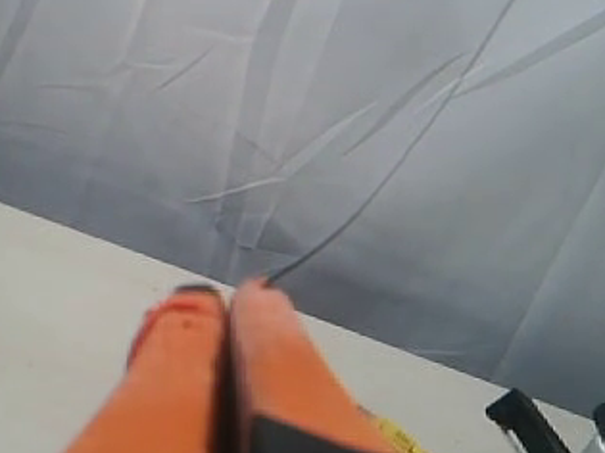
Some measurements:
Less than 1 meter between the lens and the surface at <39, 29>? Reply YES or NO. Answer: YES
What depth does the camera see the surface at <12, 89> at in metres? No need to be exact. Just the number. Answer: 0.73
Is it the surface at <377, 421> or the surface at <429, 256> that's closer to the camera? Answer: surface at <377, 421>
